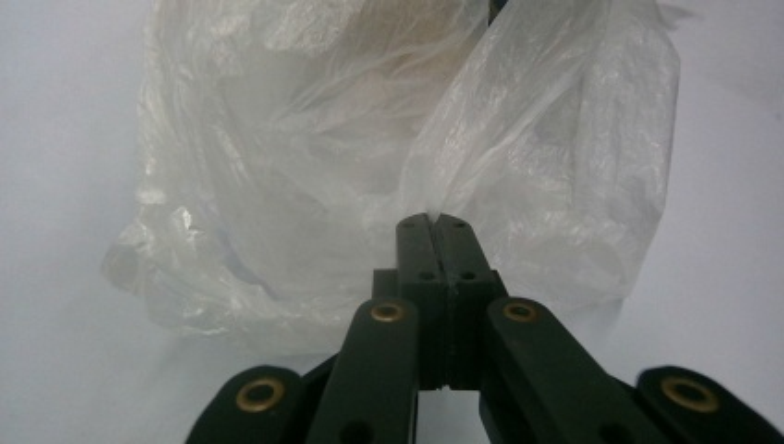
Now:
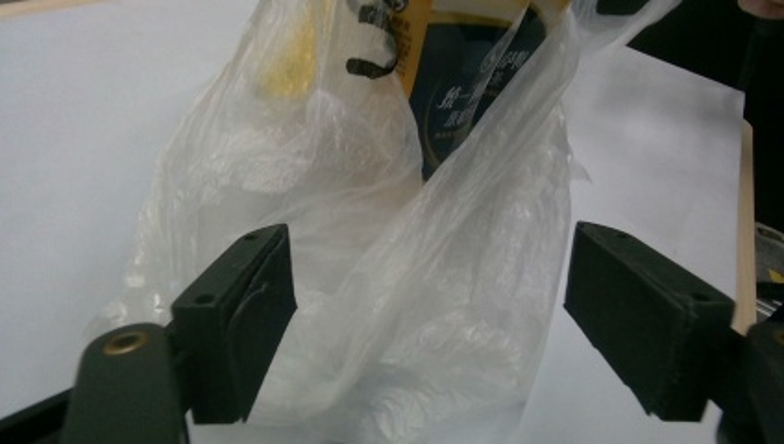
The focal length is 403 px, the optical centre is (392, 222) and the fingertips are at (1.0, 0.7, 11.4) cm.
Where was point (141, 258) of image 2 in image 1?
[153, 166]
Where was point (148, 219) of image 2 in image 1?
[151, 113]
